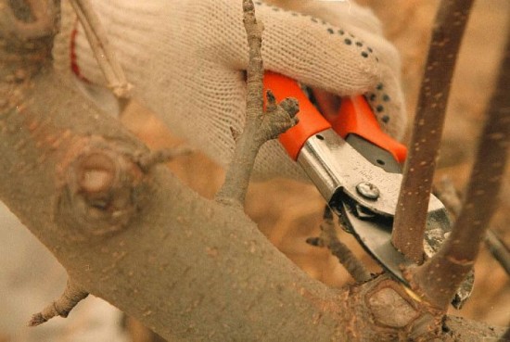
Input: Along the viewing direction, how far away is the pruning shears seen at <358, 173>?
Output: 46.0 centimetres.
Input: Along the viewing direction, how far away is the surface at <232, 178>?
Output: 40.6 centimetres.
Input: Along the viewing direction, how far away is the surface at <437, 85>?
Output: 34.3 centimetres.
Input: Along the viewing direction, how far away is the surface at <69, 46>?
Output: 60.6 centimetres.
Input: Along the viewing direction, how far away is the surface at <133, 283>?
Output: 36.8 centimetres.
